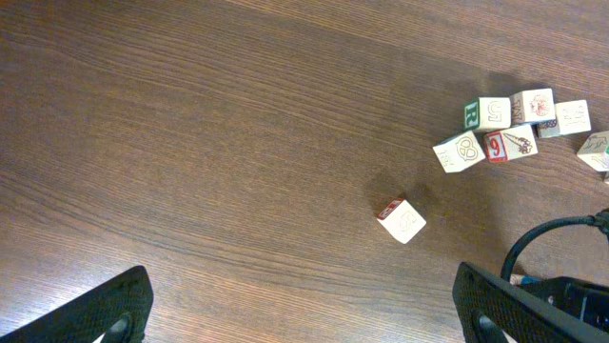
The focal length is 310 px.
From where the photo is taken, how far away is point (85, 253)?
313 mm

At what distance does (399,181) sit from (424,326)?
0.152 metres

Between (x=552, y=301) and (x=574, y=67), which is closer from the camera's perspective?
(x=552, y=301)

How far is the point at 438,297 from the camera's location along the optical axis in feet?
1.046

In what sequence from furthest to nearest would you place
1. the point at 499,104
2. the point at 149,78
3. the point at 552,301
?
the point at 149,78
the point at 499,104
the point at 552,301

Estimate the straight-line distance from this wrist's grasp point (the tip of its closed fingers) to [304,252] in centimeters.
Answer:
22.8

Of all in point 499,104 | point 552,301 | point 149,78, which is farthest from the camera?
point 149,78

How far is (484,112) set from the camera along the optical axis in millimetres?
297

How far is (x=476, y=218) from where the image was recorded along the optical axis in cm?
32.4

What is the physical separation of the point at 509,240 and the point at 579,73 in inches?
7.82

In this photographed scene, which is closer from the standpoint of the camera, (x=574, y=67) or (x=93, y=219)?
(x=93, y=219)

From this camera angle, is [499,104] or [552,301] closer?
[552,301]

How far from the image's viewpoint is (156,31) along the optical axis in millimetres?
326

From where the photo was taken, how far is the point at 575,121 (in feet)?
0.979

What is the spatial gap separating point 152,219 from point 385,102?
0.892 feet

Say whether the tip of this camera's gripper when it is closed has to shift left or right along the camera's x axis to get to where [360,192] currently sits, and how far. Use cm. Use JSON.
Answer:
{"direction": "right", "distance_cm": 5.8}

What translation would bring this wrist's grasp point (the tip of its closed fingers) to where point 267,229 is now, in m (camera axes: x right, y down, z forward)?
(-0.038, 0.024, 0.223)

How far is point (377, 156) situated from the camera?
325 mm

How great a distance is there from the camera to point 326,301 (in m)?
0.316

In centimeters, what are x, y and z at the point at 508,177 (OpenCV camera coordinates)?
(21.6, 0.5, 32.7)

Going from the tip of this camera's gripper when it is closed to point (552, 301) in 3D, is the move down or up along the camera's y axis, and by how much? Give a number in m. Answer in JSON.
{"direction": "down", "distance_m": 0.062}

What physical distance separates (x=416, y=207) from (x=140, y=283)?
286 millimetres

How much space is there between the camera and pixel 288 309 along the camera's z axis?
31.5cm

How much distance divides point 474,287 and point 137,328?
9.5cm

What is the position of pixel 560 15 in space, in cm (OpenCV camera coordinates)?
(28.1, -17.3, 33.7)

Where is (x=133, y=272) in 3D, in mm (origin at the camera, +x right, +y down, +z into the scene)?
(-48, 28, 86)

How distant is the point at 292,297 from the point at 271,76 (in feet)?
0.756
